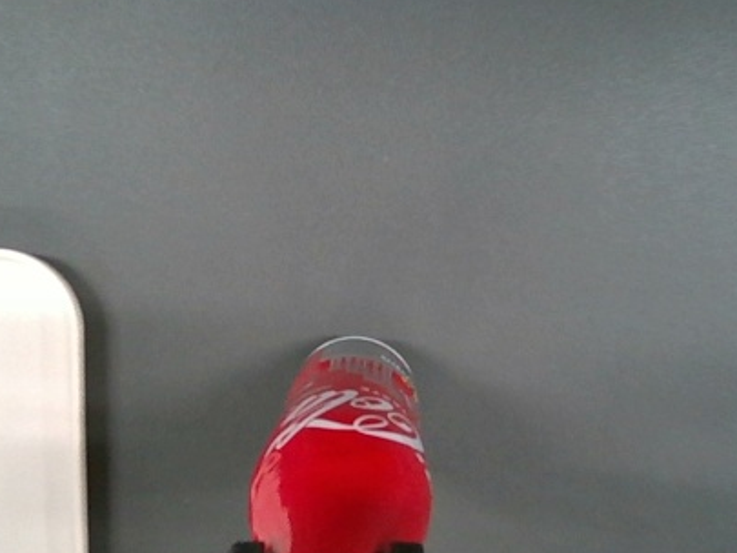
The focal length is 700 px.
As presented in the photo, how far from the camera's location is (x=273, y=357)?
30.6 centimetres

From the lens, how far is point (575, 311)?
30.4 cm

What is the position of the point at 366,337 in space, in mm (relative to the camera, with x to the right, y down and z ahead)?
(-1, 27, 300)

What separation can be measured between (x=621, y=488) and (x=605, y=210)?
0.411 feet

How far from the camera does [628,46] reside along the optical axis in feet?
0.96

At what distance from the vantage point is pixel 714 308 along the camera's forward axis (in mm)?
303

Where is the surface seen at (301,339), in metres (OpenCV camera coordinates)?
(-0.029, 0.028, 0.306)

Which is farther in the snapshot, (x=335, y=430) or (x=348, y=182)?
(x=348, y=182)

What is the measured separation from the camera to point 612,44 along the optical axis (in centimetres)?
29.3

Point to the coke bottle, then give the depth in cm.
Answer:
(337, 486), 17.3 cm

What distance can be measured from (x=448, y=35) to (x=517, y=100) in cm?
3.8

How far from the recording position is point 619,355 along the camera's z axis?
30.5 cm

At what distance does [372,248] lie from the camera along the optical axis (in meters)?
0.30

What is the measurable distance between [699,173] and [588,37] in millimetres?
73

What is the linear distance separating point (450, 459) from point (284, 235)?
0.12m

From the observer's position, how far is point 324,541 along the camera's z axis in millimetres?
154

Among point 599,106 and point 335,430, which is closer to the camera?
point 335,430

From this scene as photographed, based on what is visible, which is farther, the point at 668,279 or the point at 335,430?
the point at 668,279
